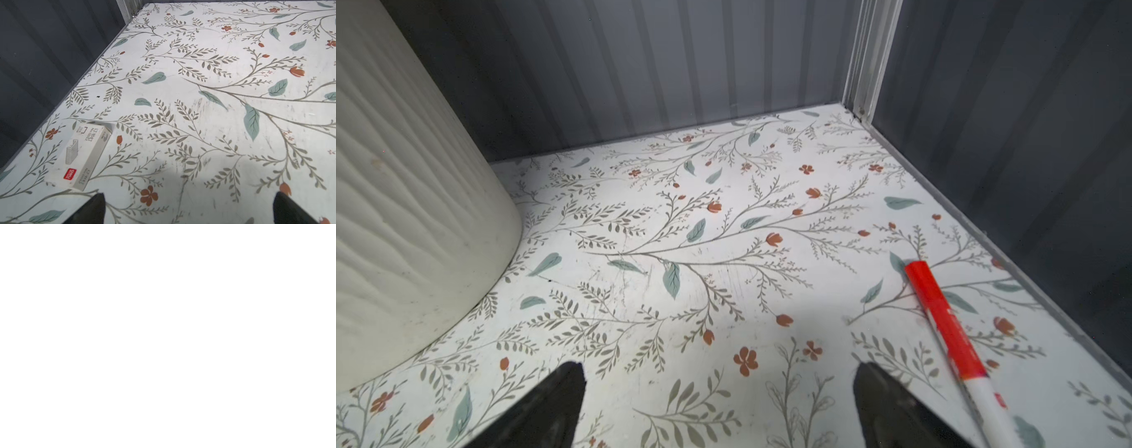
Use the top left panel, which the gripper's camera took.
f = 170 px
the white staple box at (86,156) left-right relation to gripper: left
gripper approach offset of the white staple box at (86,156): 57 millimetres
